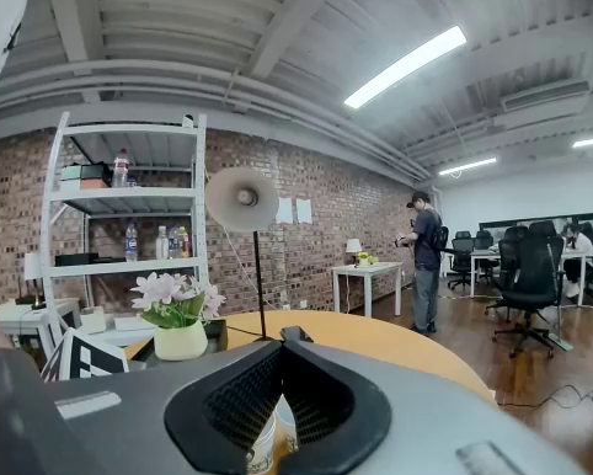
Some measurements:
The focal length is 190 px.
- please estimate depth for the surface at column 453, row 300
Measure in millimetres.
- 2518 millimetres
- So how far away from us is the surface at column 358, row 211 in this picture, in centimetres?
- 281.0 centimetres
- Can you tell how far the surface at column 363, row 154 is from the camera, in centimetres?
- 305.9 centimetres
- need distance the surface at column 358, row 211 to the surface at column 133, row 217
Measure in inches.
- 110.9 inches
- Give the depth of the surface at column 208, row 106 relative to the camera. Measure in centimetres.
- 166.3 centimetres
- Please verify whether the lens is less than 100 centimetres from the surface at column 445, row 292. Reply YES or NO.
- NO
